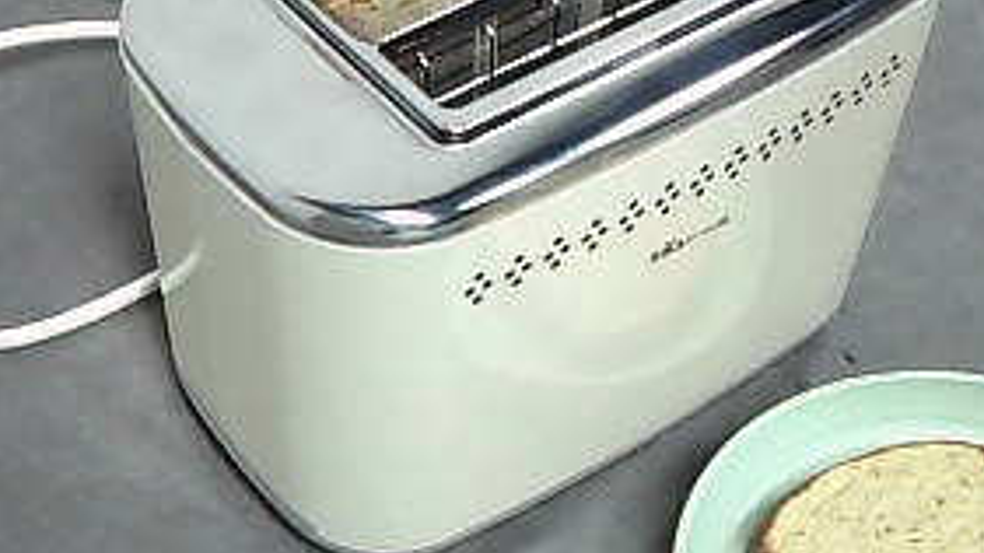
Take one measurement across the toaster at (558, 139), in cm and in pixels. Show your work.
Real size ≈ 25.2 cm
Edges: (161, 263), (933, 23)
Apparent size = √((933 − 161)² + (263 − 23)²) = 808 px
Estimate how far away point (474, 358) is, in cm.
46.6
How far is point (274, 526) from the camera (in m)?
0.57
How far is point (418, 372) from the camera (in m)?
0.46
